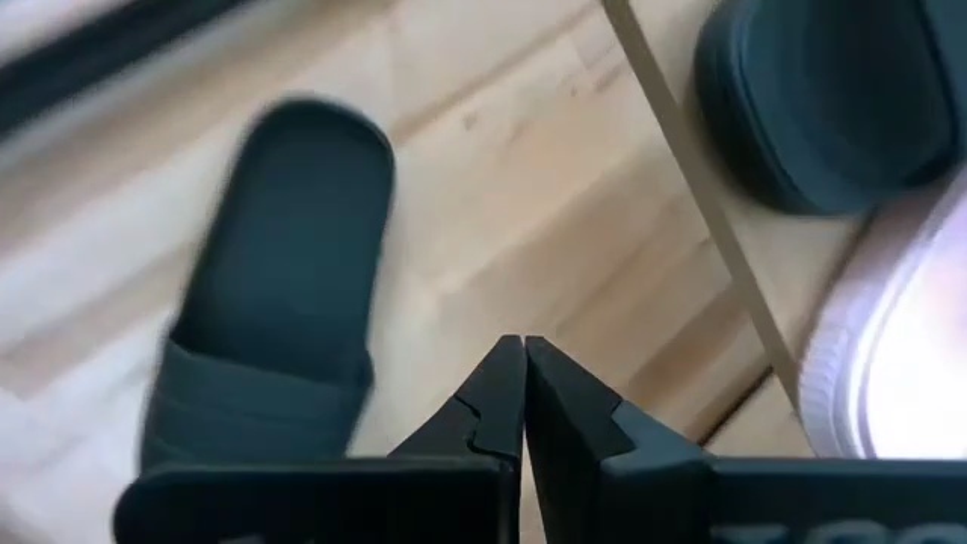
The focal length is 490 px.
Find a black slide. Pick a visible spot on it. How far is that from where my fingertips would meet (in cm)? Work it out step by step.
Where the fingertips would meet: at (532, 362), depth: about 11.0 cm
Black slide: at (263, 384), depth: about 20.6 cm
Forward = object depth - fingertip depth = 20.6 - 11.0 = 9.6 cm
Right of the fingertips: about -10.4 cm
Down from the fingertips: about 2.7 cm
Distance = sqrt(forward^2 + right^2 + down^2) = sqrt(9.6^2 + (-10.4)^2 + 2.7^2) = 14.4 cm
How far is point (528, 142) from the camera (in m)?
0.312
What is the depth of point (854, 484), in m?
0.036
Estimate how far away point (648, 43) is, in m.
0.164
